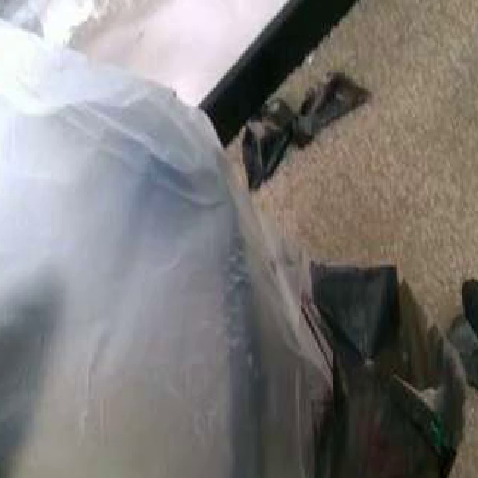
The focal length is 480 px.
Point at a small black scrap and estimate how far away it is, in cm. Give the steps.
Position in the image: (279, 128)
Edge pixels: (275, 98), (310, 141)
Size in the image = sqrt((310 - 275)^2 + (141 - 98)^2) = 55 px
True size ≈ 5.6 cm
Depth = focal length * true size / size in the image = 480 * 5.6 / 55 = 48.9 cm
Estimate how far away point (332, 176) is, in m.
0.42
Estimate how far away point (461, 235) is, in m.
0.35
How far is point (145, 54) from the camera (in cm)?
42.6
